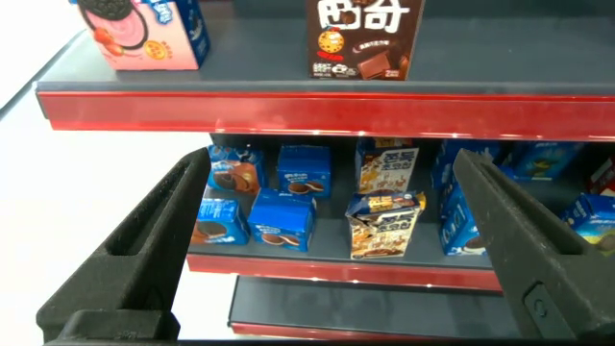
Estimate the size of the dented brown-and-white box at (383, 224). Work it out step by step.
Actual span ≈ 10.7 cm
Endpoints: (349, 227), (415, 223)
Apparent span = √((415 - 349)² + (227 - 223)²) = 66 px
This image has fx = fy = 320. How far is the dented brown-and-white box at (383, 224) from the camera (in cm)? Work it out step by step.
Distance = focal length × actual span / apparent span = 320 × 10.7 / 66 = 51.9 cm
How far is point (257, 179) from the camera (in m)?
0.639
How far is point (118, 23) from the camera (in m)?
0.263
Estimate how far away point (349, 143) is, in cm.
71.0
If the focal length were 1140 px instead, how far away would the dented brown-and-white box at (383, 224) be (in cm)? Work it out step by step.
Distance = focal length × actual span / apparent span = 1140 × 10.7 / 66 = 184.8 cm
